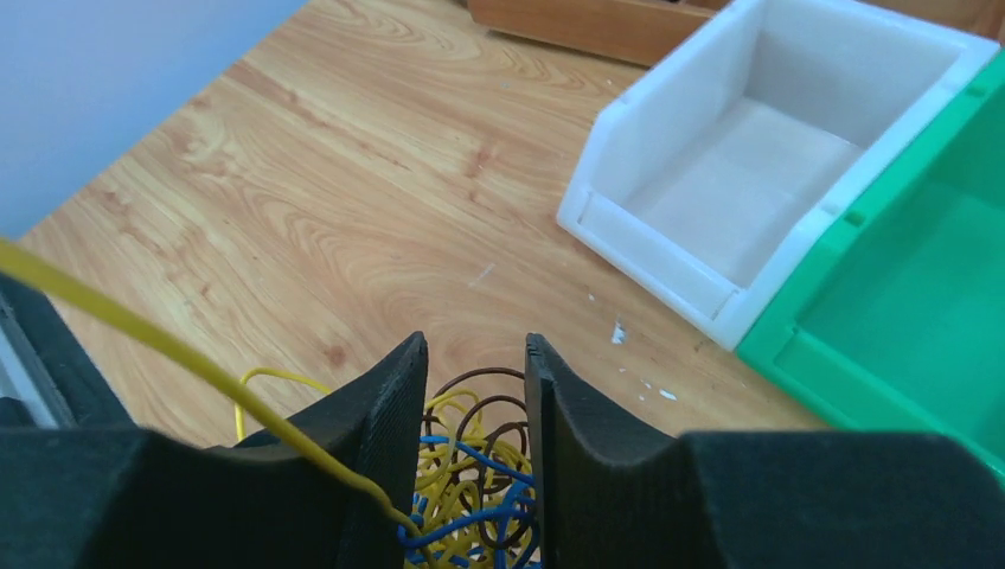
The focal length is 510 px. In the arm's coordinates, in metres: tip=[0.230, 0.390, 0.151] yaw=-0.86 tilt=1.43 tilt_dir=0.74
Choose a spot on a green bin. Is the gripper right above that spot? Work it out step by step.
Green bin: pixel (874, 338)
Where the gripper would land: (544, 457)
Offset right in the image ≈ 0.171 m
Offset up in the image ≈ 0.048 m
Image right, in the arm's axes = (cos(yaw), sin(yaw)) = (cos(-0.86), sin(-0.86)) = (0.652, -0.758)
Image up, in the arm's axes = (-sin(yaw), cos(yaw)) = (0.758, 0.652)
Move = offset right × image right + offset up × image up = 0.171 × (0.652, -0.758) + 0.048 × (0.758, 0.652) = (0.148, -0.098) m
Goal = tip + move = (0.230, 0.390) + (0.148, -0.098) = (0.378, 0.292) m
Length of the move = √(0.148² + (-0.098)²) = 0.178 m
Lined up (within 0.02 m)? 0.178 ≥ 0.02, so no
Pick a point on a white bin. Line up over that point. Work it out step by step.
White bin: pixel (741, 145)
Where the gripper would land: (544, 457)
Offset right in the image ≈ 0.140 m
Offset up in the image ≈ 0.187 m
Image right, in the arm's axes = (cos(yaw), sin(yaw)) = (cos(-0.86), sin(-0.86)) = (0.652, -0.758)
Image up, in the arm's axes = (-sin(yaw), cos(yaw)) = (0.758, 0.652)
Move = offset right × image right + offset up × image up = 0.140 × (0.652, -0.758) + 0.187 × (0.758, 0.652) = (0.233, 0.016) m
Goal = tip + move = (0.230, 0.390) + (0.233, 0.016) = (0.463, 0.406) m
Length of the move = √(0.233² + 0.016²) = 0.234 m
Lined up to begin with (within 0.02 m)? 0.234 ≥ 0.02, so no
